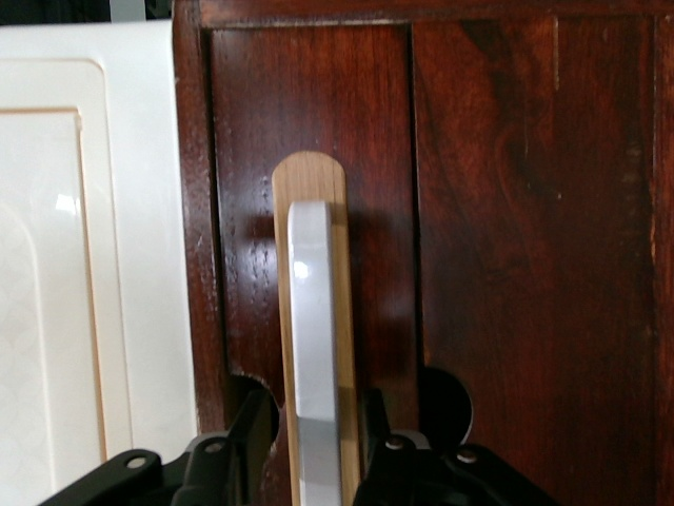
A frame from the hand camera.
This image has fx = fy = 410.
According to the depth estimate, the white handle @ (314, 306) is 5.3 in from the camera.
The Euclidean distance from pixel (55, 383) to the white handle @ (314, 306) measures 4.8 in.
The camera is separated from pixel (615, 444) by 6.8 in.
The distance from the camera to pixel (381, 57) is 6.2 in.
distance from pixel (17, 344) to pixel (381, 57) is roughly 7.4 in
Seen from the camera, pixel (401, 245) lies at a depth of 6.5 in.
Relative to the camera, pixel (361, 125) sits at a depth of 6.3 in.
